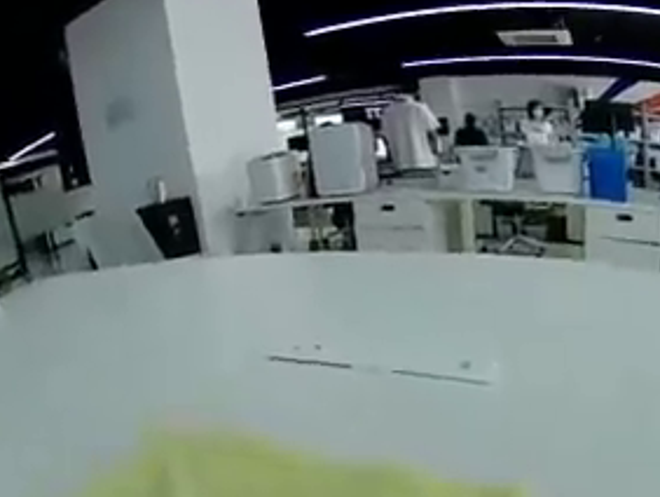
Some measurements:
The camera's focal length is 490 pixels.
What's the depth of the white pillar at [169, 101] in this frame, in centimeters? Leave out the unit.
287.3

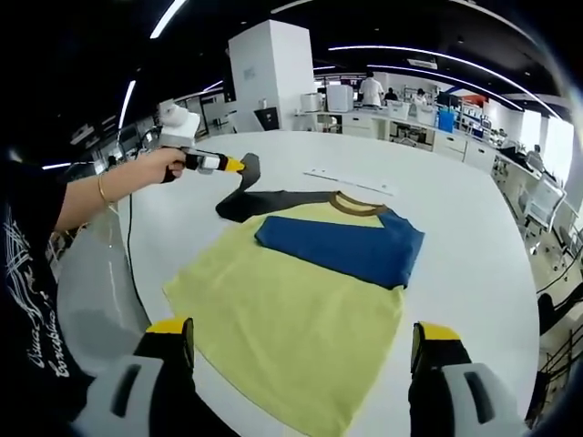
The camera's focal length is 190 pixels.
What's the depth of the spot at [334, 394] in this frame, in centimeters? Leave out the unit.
15.5

